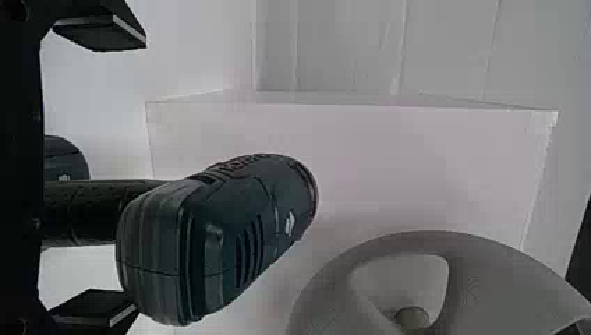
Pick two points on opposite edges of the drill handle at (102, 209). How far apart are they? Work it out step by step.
Physical size ≈ 2.7 cm
Endpoints: (102, 181), (103, 244)
Apparent size = √((103 - 102)² + (244 - 181)²) = 63 px
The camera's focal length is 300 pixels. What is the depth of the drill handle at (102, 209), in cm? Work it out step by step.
Depth = focal length × physical size / apparent size = 300 × 2.7 / 63 = 12.9 cm
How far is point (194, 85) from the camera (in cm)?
43.4
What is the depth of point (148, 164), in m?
0.317
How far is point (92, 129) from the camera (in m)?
0.238
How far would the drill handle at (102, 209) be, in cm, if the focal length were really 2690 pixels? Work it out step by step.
Depth = focal length × physical size / apparent size = 2690 × 2.7 / 63 = 115.3 cm
